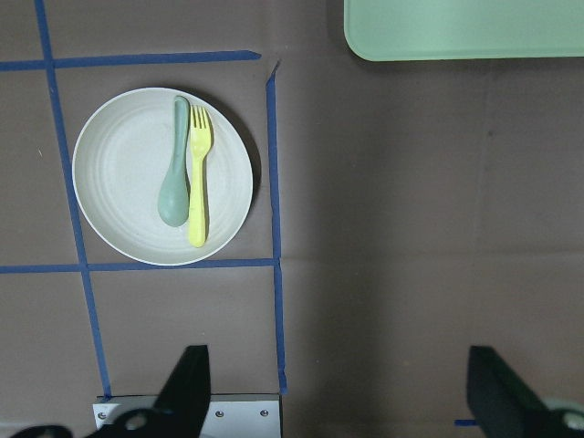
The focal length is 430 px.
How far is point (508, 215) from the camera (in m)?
0.509
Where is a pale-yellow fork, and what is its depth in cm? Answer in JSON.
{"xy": [198, 187], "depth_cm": 48.9}
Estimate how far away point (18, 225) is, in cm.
51.6
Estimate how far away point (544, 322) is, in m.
0.549
